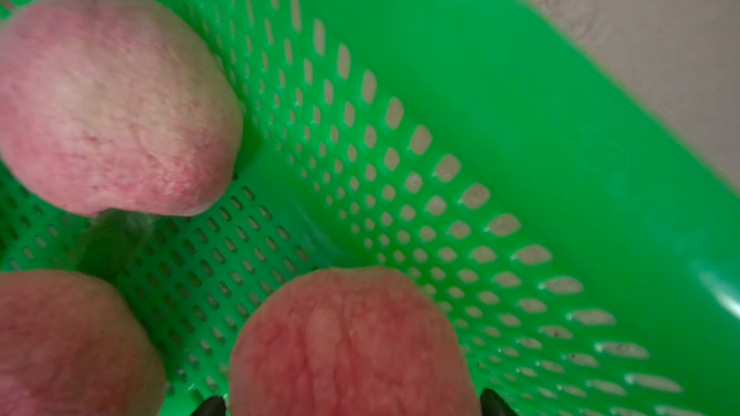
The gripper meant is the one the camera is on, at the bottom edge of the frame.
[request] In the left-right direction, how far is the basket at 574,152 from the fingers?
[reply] For the basket at 574,152: 0.035 m right.
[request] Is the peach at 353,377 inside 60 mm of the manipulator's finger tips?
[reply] Yes
